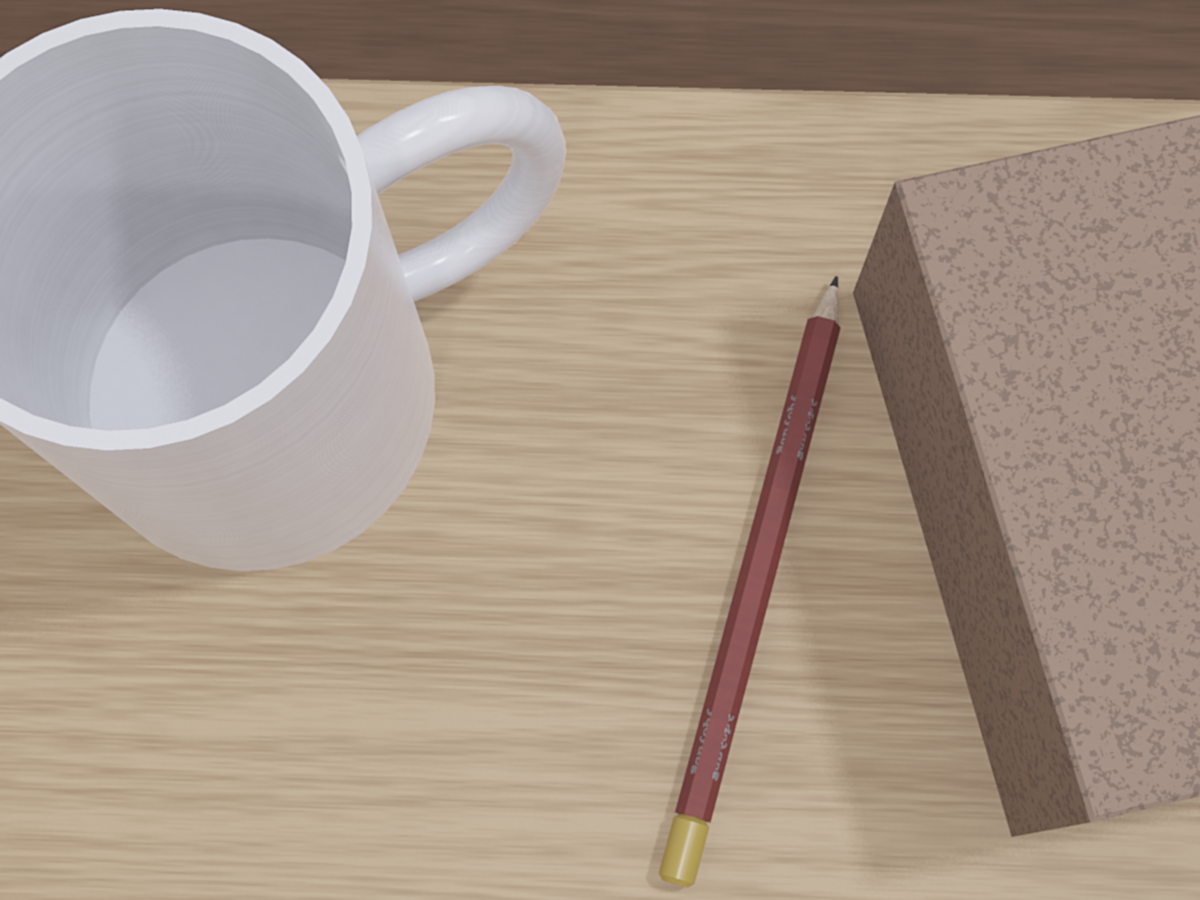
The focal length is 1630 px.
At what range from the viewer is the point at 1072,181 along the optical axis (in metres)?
0.292

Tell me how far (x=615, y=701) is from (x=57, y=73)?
0.155 metres

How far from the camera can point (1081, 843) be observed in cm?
31.6

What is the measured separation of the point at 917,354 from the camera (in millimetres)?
304

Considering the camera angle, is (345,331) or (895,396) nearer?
(345,331)

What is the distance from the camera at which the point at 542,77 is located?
1.341 metres

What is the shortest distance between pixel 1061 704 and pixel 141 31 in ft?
0.608

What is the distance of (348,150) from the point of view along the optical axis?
0.257m

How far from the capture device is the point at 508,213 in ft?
1.036

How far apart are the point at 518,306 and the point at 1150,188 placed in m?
0.129

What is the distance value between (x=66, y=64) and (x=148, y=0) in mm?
1176

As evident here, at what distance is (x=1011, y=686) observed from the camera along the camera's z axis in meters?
0.291

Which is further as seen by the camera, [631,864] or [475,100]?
[631,864]

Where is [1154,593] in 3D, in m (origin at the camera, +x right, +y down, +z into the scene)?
(0.092, 0.024, 0.272)

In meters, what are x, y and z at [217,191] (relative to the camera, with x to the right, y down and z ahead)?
(-0.076, -0.051, 0.324)

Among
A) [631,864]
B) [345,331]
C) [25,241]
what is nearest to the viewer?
[345,331]

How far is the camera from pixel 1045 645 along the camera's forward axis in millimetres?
270
